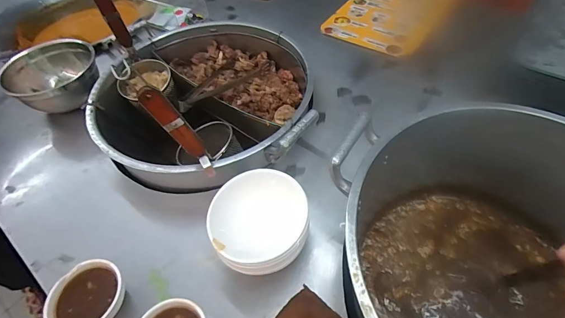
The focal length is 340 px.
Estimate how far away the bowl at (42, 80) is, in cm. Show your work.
Opposite edges: (0, 76), (99, 76)
Physical size ≈ 23.2 cm
Apparent size = 99 − 0 = 99 px
Distance from the camera = focal length × physical size ÷ apparent size = 340 × 23.2 ÷ 99 = 79.7 cm
